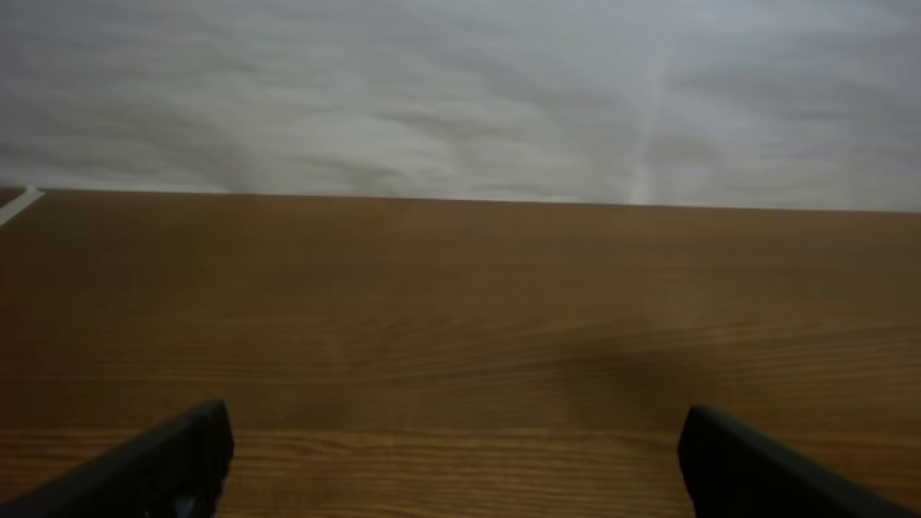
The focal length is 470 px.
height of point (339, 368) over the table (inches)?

0.0

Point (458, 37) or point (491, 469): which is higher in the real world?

point (458, 37)

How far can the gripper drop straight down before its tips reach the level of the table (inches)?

6.9

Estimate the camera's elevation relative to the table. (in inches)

10.0

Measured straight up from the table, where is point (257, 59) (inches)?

6.9

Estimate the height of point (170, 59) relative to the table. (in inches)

6.8

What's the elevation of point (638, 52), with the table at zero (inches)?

7.7

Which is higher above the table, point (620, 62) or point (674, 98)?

point (620, 62)

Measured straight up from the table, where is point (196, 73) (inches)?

6.2

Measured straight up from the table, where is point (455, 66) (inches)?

6.8

